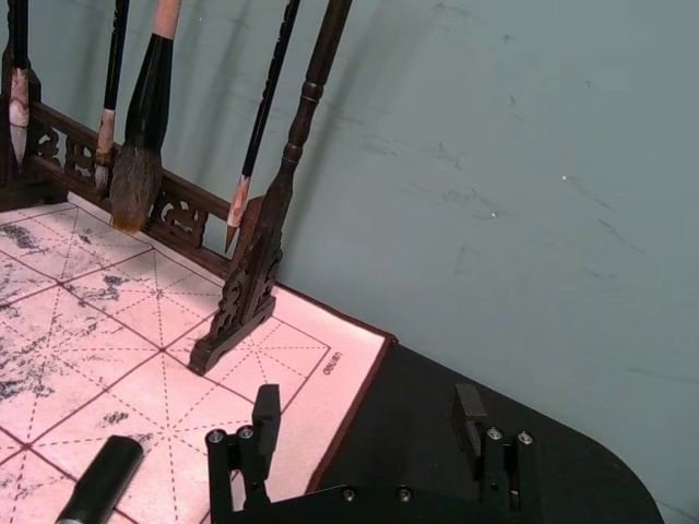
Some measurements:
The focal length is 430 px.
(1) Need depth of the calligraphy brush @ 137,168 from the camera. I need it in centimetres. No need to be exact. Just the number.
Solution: 29
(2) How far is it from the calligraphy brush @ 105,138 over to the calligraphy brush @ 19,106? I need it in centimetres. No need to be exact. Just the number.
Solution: 8
